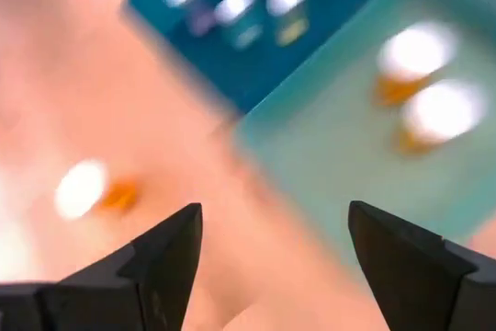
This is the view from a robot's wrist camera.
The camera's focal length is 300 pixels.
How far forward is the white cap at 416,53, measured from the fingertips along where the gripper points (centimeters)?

16.7 centimeters

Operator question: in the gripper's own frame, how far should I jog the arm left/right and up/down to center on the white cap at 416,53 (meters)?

0.125 meters right; 0.056 meters up

